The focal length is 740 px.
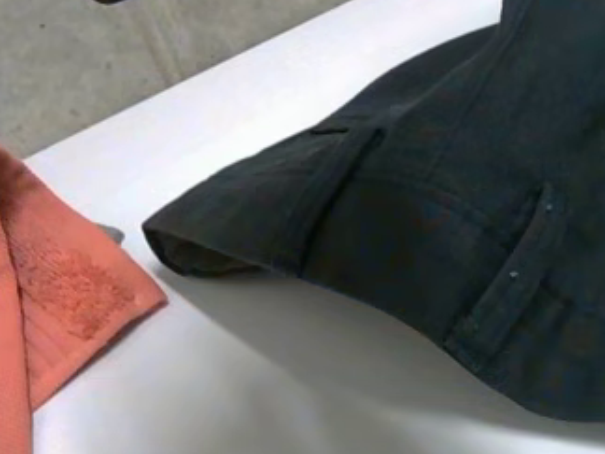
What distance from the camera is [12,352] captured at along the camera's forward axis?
0.30 m

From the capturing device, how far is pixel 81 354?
0.998ft

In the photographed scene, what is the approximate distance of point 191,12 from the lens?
0.64 meters

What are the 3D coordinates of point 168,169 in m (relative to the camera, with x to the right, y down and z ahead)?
(-0.085, -0.038, 0.484)

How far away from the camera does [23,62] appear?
0.59 m

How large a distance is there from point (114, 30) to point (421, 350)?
17.97 inches

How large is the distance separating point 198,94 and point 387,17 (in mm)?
168

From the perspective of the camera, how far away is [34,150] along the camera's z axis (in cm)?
61.6

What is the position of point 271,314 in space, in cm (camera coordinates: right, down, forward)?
(-1.1, 3.4, 29.6)

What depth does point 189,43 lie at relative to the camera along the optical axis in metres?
0.65

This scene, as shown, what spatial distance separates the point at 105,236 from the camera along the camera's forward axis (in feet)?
1.16

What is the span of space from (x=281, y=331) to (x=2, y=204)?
0.15 meters

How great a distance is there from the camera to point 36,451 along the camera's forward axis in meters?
0.27

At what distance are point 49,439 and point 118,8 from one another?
423mm

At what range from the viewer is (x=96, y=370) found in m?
0.30

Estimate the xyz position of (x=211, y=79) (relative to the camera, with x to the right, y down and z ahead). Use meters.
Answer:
(-0.075, -0.124, 0.620)

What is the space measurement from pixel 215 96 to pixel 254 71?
4.4cm
